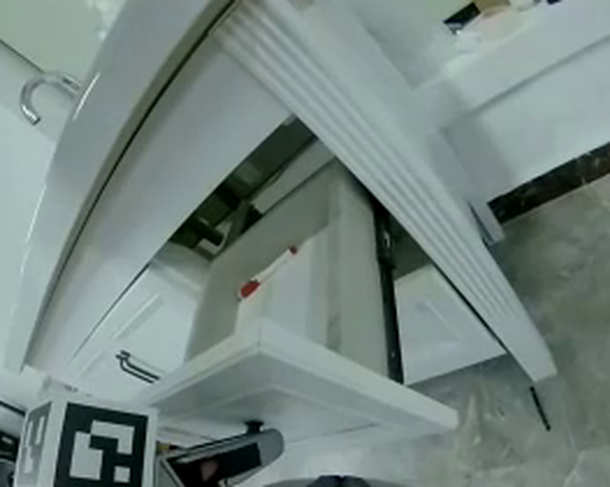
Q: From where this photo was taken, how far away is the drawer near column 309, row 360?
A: 189 mm
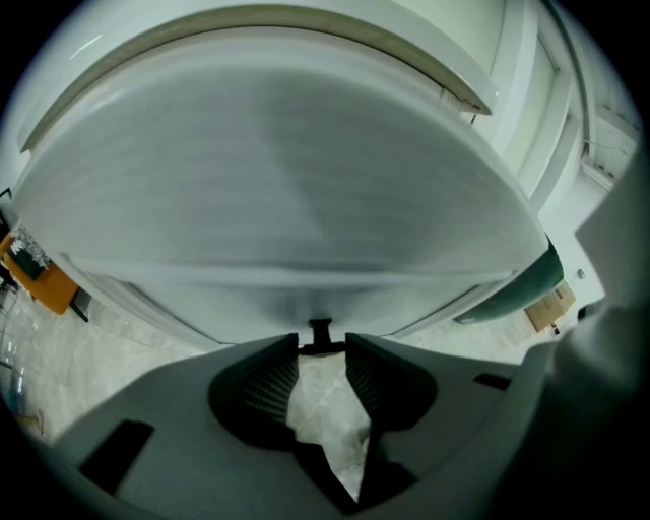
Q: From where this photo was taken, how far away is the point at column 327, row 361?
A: 508 mm
